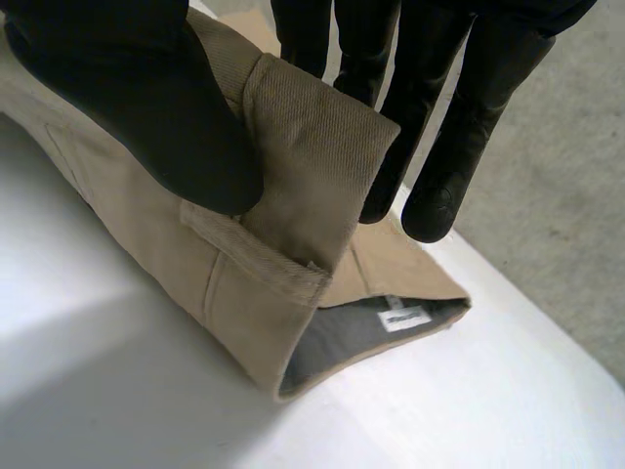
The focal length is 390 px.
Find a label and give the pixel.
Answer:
[399,321]

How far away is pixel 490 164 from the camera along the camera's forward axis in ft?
2.11

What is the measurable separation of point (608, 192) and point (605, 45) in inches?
8.36

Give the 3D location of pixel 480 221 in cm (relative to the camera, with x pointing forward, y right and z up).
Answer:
(66.6, 29.9, 1.8)

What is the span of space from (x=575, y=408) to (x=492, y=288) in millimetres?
189

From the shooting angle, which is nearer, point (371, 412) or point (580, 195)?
point (371, 412)

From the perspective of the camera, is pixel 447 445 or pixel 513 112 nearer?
pixel 447 445

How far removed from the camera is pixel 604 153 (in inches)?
22.47

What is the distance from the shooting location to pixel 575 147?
0.58m

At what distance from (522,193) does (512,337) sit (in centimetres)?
28.4

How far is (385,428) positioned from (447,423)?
62mm

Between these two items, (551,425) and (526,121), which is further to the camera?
(526,121)

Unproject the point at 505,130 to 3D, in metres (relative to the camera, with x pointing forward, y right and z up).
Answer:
(0.624, 0.320, 0.165)

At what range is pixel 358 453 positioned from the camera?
196mm

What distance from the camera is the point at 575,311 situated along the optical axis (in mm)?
624

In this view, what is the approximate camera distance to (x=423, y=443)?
22.7 centimetres

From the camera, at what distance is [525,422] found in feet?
1.04

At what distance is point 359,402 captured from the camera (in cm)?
22.1
